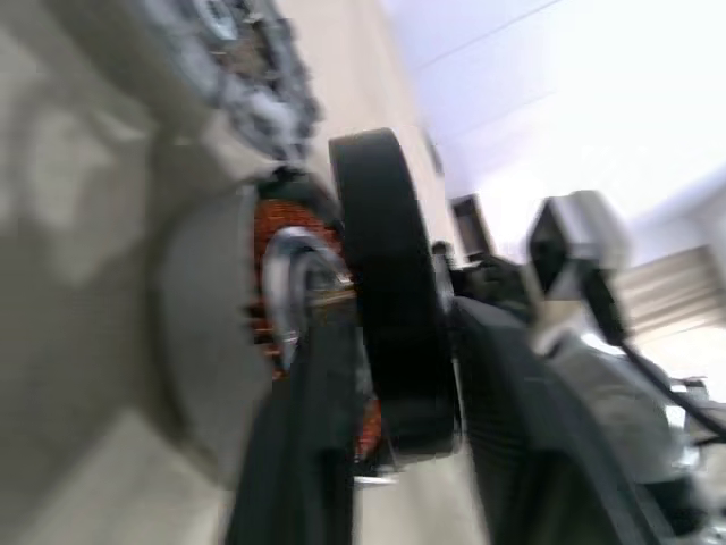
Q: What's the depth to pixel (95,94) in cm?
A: 9.6 centimeters
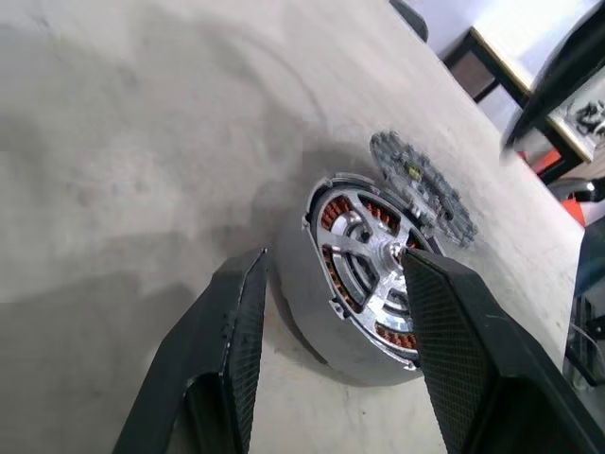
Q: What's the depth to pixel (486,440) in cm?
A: 6.5 centimeters
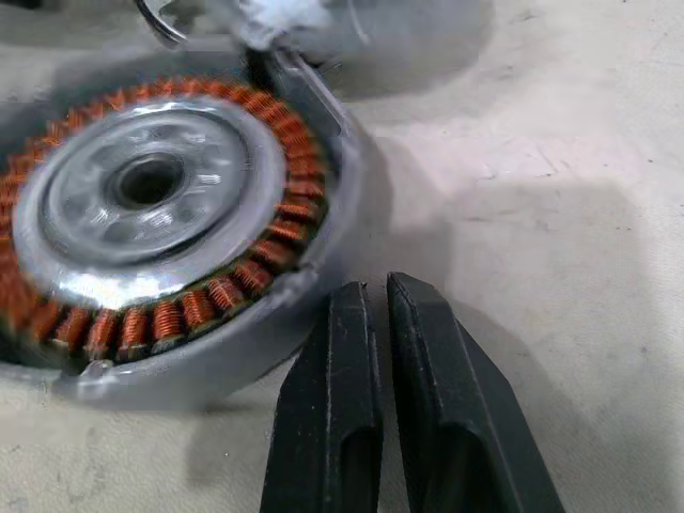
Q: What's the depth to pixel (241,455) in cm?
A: 8.4 centimeters
